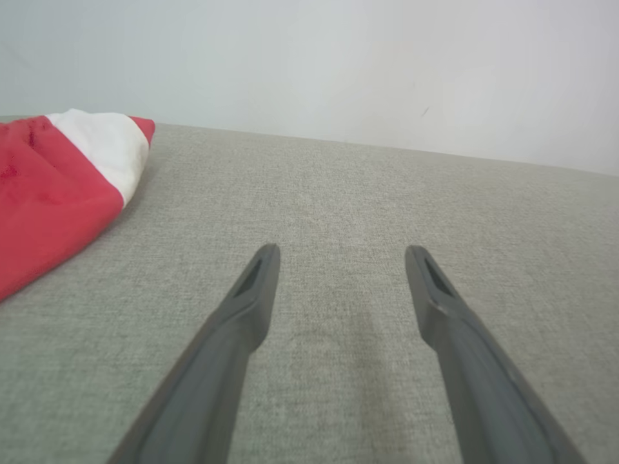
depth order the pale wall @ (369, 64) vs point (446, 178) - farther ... pale wall @ (369, 64)
